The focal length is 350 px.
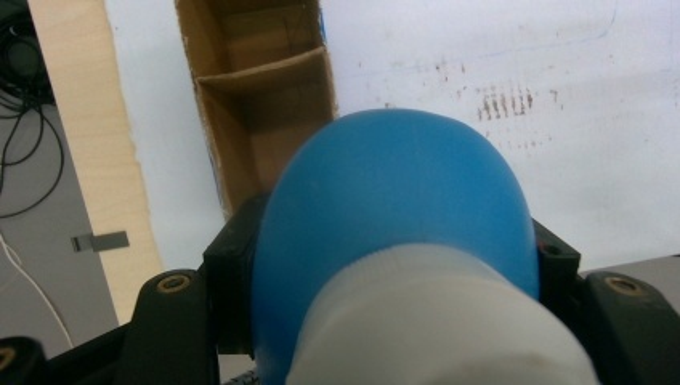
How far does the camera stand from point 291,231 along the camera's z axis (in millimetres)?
83

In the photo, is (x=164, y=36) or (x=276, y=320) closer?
(x=276, y=320)

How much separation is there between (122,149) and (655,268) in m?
0.737

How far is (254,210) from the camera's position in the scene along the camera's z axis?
0.109m

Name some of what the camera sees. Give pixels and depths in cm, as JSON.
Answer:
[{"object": "box", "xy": [265, 105], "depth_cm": 41.4}, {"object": "bottle", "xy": [393, 193], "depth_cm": 8.0}]

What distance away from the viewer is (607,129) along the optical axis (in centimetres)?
45.9

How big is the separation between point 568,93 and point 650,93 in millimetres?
115

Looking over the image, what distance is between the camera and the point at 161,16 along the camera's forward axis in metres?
0.406

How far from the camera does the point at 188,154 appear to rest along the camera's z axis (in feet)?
1.401

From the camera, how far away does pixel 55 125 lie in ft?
3.388

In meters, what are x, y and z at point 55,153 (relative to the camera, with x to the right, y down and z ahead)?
(-0.861, -0.122, 1.044)

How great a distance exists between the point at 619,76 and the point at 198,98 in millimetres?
517

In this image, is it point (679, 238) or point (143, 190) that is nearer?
point (143, 190)

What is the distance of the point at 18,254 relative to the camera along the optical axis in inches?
42.44

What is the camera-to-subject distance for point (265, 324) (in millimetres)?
83

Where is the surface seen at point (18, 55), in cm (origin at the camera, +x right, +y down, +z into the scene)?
(-93.0, -39.9, 100.2)

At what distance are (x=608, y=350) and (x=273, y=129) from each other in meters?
0.393

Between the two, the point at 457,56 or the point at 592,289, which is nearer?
the point at 592,289
